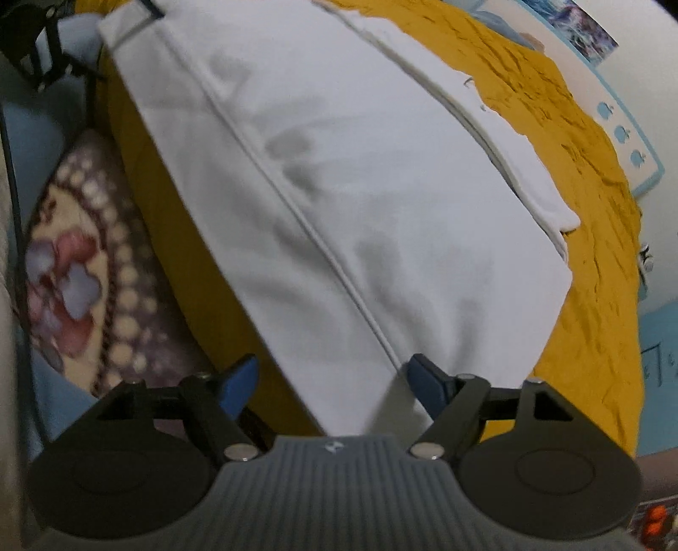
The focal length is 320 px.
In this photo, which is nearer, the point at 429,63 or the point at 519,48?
the point at 429,63

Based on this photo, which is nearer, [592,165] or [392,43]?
[392,43]

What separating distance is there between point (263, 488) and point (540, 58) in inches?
75.64

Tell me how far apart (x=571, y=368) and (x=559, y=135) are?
1.050 meters

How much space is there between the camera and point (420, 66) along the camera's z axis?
35.3cm

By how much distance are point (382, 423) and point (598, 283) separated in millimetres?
535

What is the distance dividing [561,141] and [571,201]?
1.829ft

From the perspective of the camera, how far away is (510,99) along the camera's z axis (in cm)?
67.2

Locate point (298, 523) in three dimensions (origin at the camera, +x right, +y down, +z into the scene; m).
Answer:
(-0.006, 0.038, 0.041)

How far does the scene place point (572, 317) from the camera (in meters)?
0.267

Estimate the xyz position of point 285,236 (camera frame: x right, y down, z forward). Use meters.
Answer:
(-0.025, -0.024, 0.150)

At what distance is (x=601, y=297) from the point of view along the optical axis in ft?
1.302

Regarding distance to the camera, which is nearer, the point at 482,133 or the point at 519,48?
the point at 482,133

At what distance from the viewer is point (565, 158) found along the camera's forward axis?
2.323ft

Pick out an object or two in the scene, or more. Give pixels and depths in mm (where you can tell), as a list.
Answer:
- yellow bedspread (585,212): 555 mm
- blue-trimmed headboard (627,140)

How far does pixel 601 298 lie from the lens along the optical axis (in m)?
0.397

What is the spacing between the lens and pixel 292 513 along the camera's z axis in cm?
4.2

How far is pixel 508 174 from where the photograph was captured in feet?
1.058
